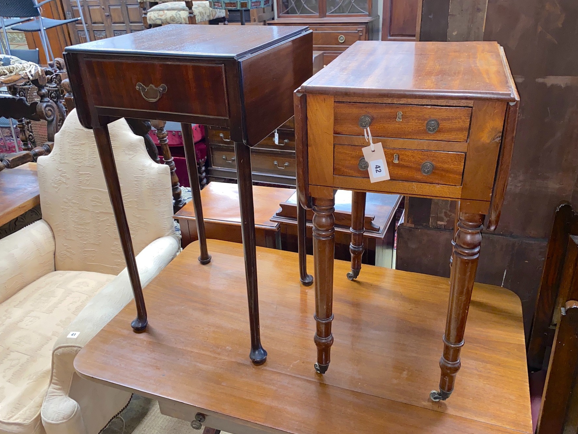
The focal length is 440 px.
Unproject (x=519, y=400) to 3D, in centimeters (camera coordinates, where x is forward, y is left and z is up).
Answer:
(92, -48, -38)

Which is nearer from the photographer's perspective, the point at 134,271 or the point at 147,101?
the point at 147,101

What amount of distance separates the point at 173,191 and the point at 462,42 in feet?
5.81

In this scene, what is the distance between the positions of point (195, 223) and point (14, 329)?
2.13ft

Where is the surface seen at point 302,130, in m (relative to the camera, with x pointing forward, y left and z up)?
(0.79, -0.02, 0.15)

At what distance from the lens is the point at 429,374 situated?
1.00 m

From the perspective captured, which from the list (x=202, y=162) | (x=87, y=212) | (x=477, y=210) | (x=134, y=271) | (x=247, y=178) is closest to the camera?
(x=477, y=210)

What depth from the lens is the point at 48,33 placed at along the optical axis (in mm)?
5045

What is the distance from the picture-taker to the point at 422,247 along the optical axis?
1367 mm

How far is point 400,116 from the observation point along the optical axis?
0.73 m

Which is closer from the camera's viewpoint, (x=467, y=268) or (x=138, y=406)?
(x=467, y=268)

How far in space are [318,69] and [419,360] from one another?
1813 millimetres

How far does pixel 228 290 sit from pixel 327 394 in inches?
18.6

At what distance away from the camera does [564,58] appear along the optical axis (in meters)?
1.04

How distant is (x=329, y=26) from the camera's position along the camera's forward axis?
11.1 ft

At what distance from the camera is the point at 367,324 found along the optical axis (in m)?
1.14

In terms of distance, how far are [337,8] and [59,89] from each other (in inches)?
85.9

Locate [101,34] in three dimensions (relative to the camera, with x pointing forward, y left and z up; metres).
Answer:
(4.90, 2.06, 2.00)

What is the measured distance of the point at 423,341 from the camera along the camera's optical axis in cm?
109

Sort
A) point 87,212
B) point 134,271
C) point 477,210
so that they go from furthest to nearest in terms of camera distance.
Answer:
point 87,212 → point 134,271 → point 477,210

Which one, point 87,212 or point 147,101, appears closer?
point 147,101

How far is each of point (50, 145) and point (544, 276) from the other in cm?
209

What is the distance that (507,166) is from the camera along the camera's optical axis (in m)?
0.72
